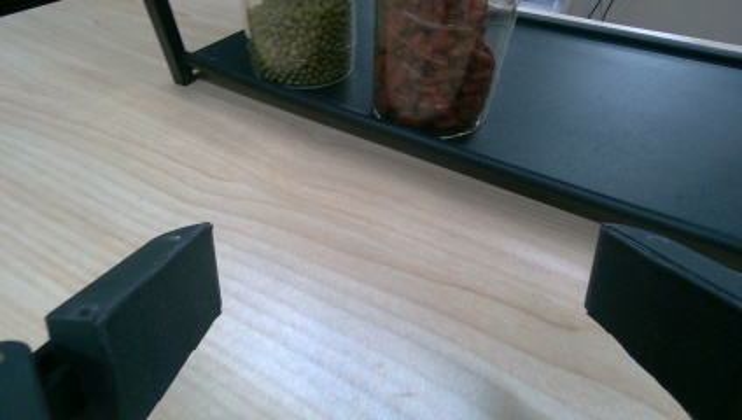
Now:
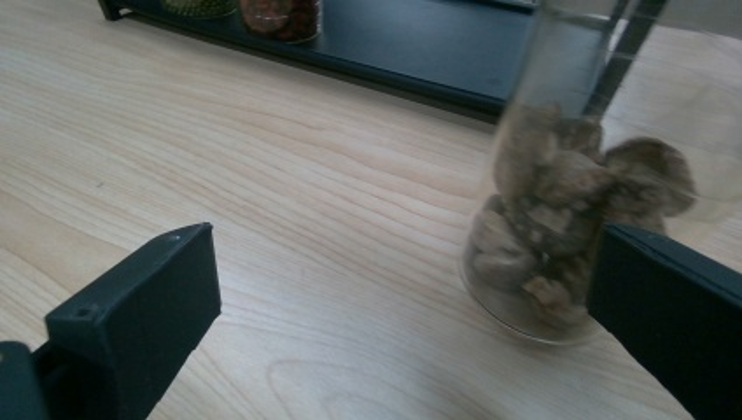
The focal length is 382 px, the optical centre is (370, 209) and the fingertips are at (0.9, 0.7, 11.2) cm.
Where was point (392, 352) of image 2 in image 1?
out of view
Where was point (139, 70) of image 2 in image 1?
[237, 184]
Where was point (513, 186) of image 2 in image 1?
out of view
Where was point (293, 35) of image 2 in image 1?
[456, 125]
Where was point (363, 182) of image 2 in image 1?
out of view
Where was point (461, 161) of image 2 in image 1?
out of view
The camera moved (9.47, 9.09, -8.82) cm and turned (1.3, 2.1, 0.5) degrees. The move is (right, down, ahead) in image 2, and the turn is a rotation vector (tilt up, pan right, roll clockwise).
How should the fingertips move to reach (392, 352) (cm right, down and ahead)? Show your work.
Match in image 1: out of view, so can't triangulate
Depth ≈ 13.0 cm
Right of the camera = (x − centre x) × depth / focal length = (392 − 370) × 13.0 / 382 = 0.7 cm
Down from the camera = (y − centre y) × depth / focal length = (352 − 209) × 13.0 / 382 = 4.9 cm
From the fingertips = (right, down, depth) − fingertips = (0.7, 4.9, 13.0) − (0.9, 0.7, 11.2) = (-0.2, 4.2, 1.8) cm
Between the fingers? no
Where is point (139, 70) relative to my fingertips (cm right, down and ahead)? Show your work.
Match in image 1: (237, 184)
Lens distortion: small
With the camera's turn undone = (237, 184) rotated by (-1.3, -2.1, -0.5) degrees = (221, 194)
Shift in y = 194 − 70 = 124 px
Pixels from centre = 194 − 209 = -15 px
Depth = (focal length × move down − pixels from centre × move ahead) / shift = (382 × 9.09 − (-15) × (-8.82)) / 124 = (3472.38 − 132.3) / 124 = 3340.08 / 124 = 26.9 cm
Right of the camera ≈ -16.5 cm
Down from the camera ≈ -9.9 cm
From the fingertips = (right, down, depth) − fingertips = (-16.5, -9.9, 26.9) − (0.9, 0.7, 11.2) = (-17.4, -10.6, 15.7) cm
Between the fingers? no
